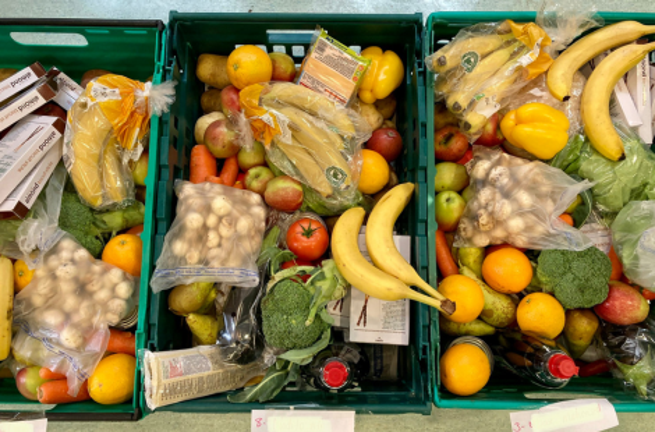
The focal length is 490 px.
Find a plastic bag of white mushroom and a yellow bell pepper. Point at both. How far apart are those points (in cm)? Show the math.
Plastic bag of white mushroom: pixel (70, 311), depth ~ 70.1 cm
Yellow bell pepper: pixel (537, 130), depth ~ 71.4 cm
Offset across the image ~ 72.1 cm
Depth offset = 71.4 - 70.1 = 1.3 cm
Total distance = sqrt(offset across the image**2 + depth offset**2) = sqrt(72.1**2 + 1.3**2) = 72.1 cm
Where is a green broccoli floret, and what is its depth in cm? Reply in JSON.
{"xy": [95, 222], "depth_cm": 76.2}
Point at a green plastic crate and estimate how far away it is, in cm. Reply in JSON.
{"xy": [410, 170], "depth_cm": 78.1}
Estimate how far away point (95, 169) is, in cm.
73.4
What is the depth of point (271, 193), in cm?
74.8
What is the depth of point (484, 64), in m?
0.740
